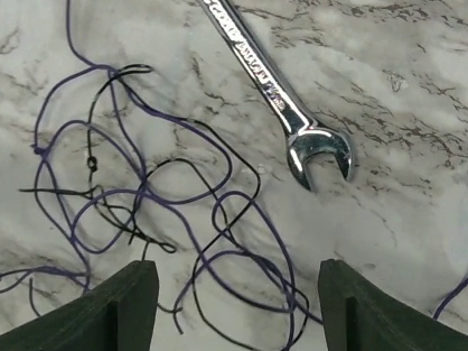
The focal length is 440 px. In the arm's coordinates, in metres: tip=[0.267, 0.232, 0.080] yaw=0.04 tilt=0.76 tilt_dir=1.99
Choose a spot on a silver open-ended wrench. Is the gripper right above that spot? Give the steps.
Silver open-ended wrench: at (309, 138)
Going straight down, the gripper lands at: (288, 230)
Gap right in the image: about 0.011 m
Gap up in the image: about 0.043 m
Image right, in the arm's axes = (cos(yaw), sin(yaw)) = (cos(0.04), sin(0.04)) = (0.999, 0.040)
Image up, in the arm's axes = (-sin(yaw), cos(yaw)) = (-0.040, 0.999)
Move = gap right * image right + gap up * image up = 0.011 * (0.999, 0.040) + 0.043 * (-0.040, 0.999) = (0.009, 0.043) m
New position = tip + move = (0.267, 0.232) + (0.009, 0.043) = (0.276, 0.275) m
Length of the move = sqrt(0.009^2 + 0.043^2) = 0.044 m
Lined up (within 0.02 m)? 0.044 >= 0.02, so no
